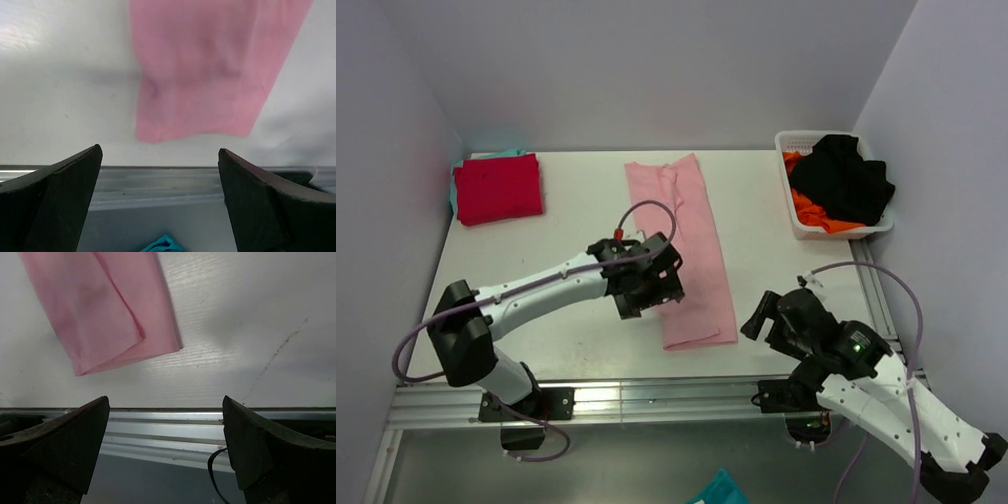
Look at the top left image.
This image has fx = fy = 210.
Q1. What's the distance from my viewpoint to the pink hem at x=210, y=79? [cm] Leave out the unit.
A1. 25.4

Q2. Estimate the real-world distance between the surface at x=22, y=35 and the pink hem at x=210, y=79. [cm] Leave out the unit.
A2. 19.7

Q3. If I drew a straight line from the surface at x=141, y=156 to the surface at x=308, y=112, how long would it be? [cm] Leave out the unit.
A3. 28.3

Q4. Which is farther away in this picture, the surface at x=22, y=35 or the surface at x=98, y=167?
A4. surface at x=22, y=35

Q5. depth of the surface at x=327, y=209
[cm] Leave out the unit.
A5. 4.7

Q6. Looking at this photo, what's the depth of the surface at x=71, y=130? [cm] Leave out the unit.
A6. 24.4

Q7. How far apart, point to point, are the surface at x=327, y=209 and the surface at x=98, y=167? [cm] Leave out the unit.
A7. 13.0

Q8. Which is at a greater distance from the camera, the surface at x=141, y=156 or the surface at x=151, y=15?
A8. surface at x=141, y=156

